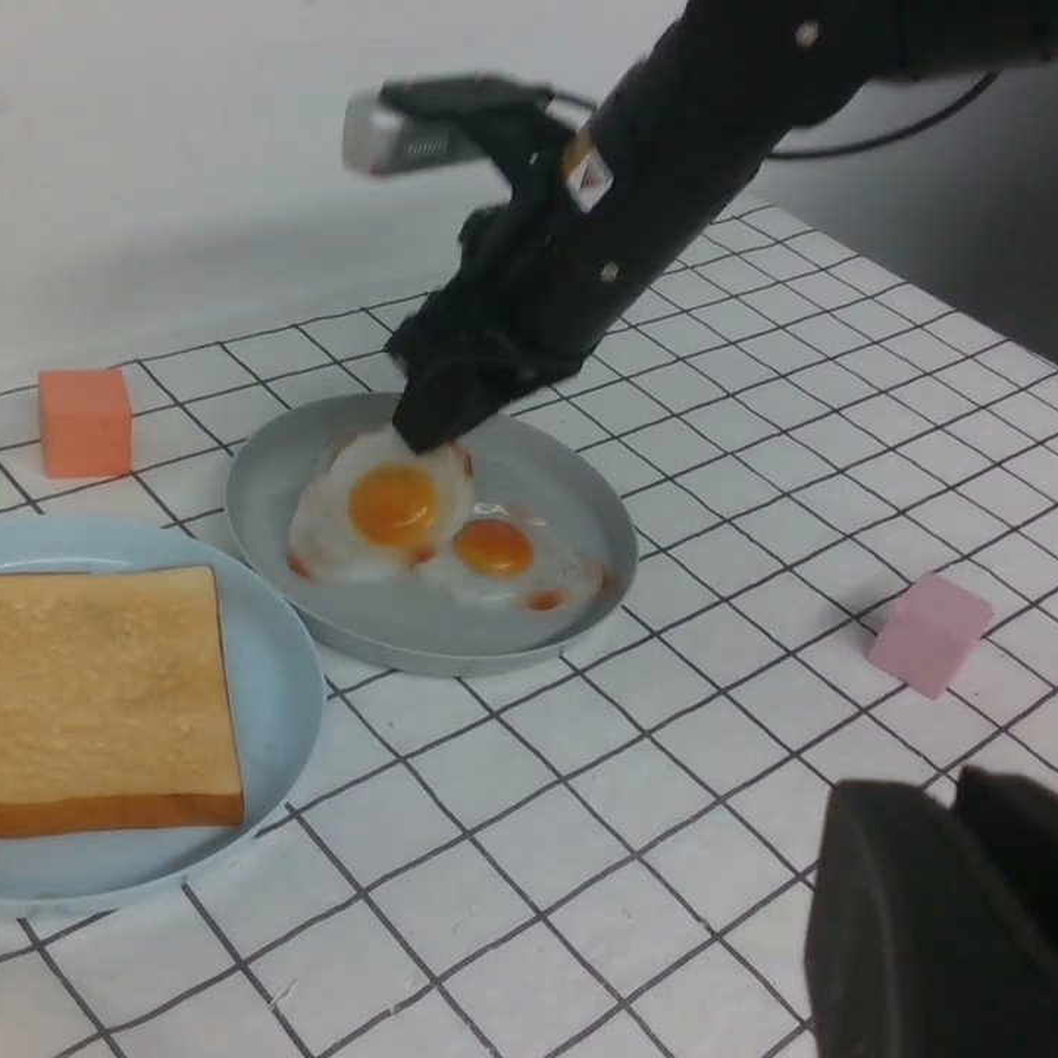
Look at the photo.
(1) Tell me the width of the pink block located at [941, 614] in the real world.
Solution: Around 3.7 cm
(2) The pink block located at [941, 614] — real length?
Solution: Around 5.2 cm
(3) Depth of the pink block located at [941, 614] from the viewer?
Solution: Around 60.9 cm
